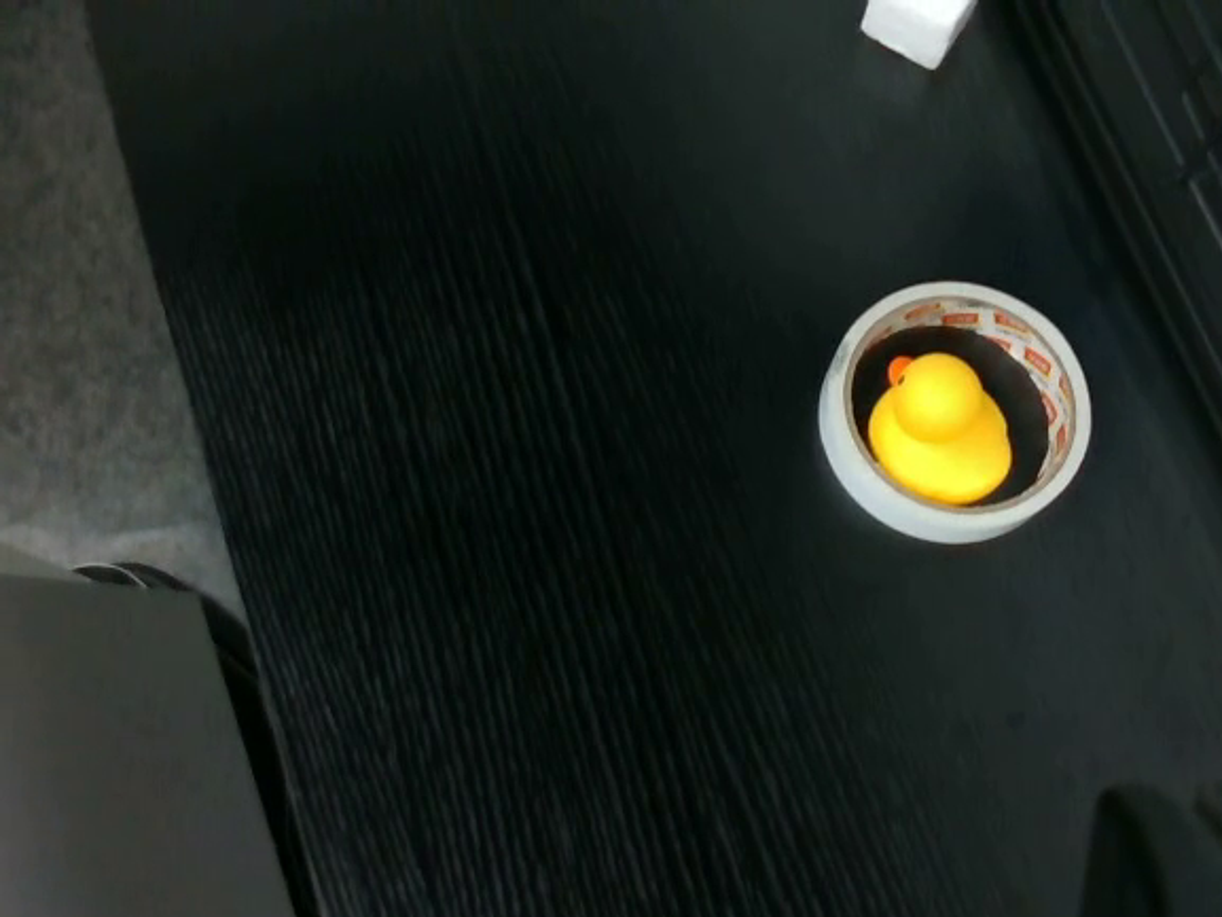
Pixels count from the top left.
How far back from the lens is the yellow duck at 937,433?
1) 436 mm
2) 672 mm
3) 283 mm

1

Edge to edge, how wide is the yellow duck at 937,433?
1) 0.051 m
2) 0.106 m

1

